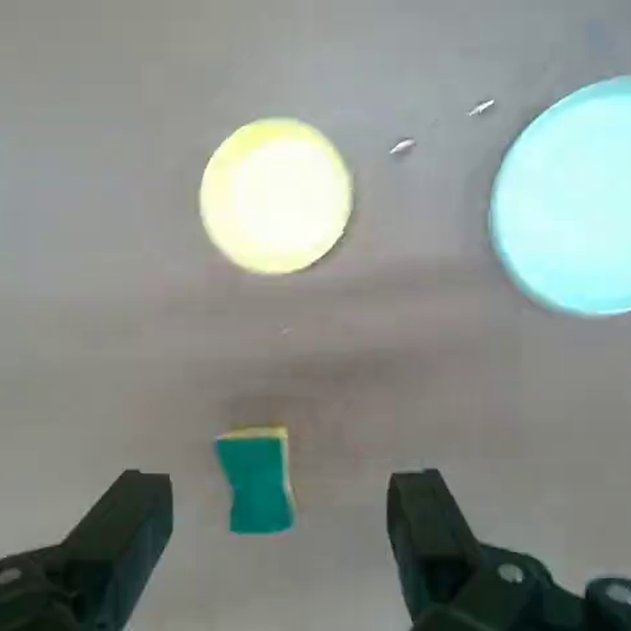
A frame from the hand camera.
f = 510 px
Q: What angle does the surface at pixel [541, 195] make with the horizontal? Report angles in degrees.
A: 2
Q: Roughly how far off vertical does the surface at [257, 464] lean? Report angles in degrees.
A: 88
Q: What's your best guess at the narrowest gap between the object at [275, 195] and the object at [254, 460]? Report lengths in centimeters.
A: 15.7
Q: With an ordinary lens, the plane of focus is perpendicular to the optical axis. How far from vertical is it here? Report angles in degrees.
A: 75
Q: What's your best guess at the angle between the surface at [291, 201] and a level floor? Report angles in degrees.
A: 2
